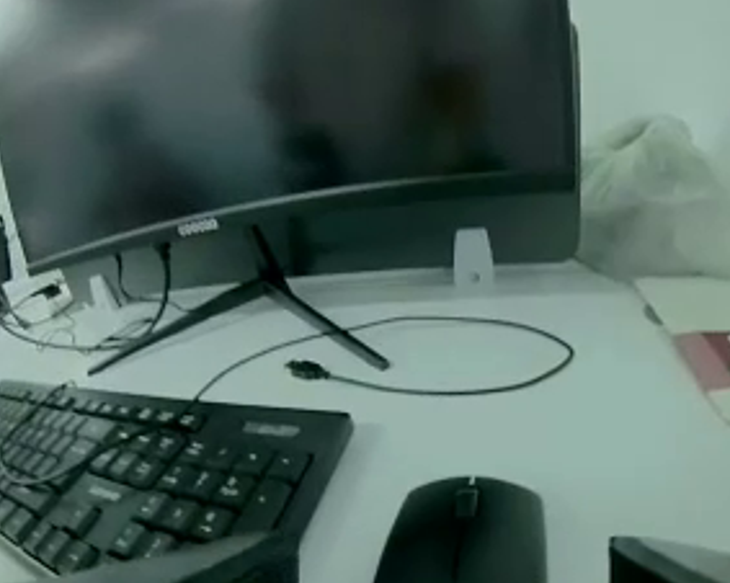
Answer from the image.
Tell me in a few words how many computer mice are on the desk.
One mouse

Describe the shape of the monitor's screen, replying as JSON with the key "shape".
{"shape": "curved rectangle"}

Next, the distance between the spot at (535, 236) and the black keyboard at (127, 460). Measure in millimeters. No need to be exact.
371 mm

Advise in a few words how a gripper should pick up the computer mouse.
Grip it gently by its sides

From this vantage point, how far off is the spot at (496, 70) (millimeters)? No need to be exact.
231 mm

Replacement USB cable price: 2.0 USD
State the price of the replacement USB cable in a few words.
2.0 USD

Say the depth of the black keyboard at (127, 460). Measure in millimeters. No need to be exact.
192 mm

